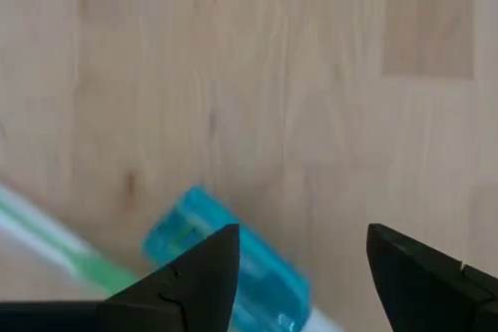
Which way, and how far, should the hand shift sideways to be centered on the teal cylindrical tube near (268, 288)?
1.2 cm left
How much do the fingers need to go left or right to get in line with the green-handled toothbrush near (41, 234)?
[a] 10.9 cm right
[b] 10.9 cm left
[b] 10.9 cm left
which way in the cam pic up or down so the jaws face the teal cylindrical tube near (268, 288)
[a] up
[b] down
[b] down
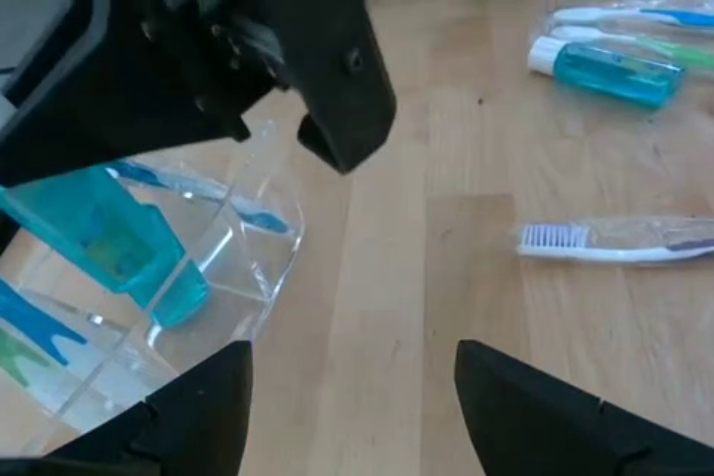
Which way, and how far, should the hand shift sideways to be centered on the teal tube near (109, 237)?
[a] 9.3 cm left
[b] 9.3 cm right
[a] 9.3 cm left
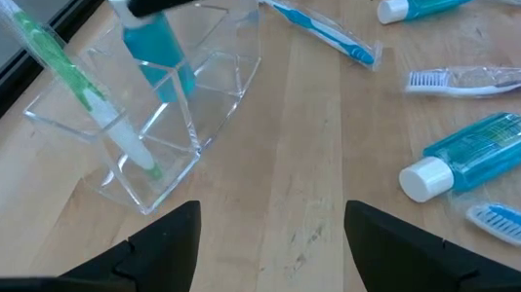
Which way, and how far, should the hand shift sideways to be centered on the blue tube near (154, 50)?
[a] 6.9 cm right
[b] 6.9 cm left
[b] 6.9 cm left
